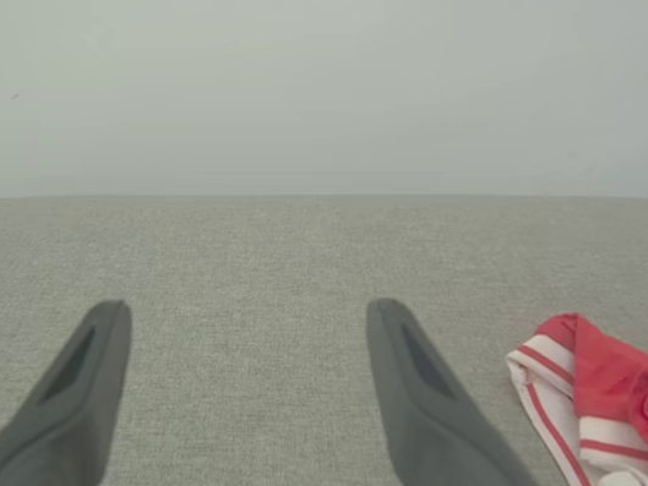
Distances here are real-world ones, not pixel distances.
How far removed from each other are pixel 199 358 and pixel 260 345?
0.106 ft

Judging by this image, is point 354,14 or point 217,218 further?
point 354,14

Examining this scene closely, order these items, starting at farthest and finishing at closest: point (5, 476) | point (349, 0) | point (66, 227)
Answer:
point (349, 0) > point (66, 227) > point (5, 476)

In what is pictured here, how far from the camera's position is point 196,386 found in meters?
0.28

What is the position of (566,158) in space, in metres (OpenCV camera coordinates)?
(0.264, -0.092, 0.682)

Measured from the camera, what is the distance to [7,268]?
37.8 centimetres

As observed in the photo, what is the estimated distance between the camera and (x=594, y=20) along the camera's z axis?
61.9 centimetres

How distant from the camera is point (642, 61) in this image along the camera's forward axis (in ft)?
2.10

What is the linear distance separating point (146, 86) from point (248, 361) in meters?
0.43

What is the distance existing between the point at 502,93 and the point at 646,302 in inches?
13.81

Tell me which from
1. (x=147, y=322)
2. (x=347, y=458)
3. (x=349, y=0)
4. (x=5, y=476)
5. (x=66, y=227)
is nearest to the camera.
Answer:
(x=5, y=476)

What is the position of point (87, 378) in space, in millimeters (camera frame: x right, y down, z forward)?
(-34, 20, 83)

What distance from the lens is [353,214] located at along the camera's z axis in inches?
18.51

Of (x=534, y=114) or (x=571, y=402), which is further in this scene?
(x=534, y=114)

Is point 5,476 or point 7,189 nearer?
point 5,476

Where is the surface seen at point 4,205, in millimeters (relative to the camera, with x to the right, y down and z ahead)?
(-272, -33, 491)

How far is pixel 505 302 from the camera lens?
35.0 cm

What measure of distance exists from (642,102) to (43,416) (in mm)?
711

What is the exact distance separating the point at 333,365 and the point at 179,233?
0.614 feet

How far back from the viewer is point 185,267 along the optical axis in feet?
1.25

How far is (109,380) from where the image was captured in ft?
0.29

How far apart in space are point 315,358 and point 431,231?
17.4 centimetres

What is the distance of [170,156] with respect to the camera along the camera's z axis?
666 millimetres
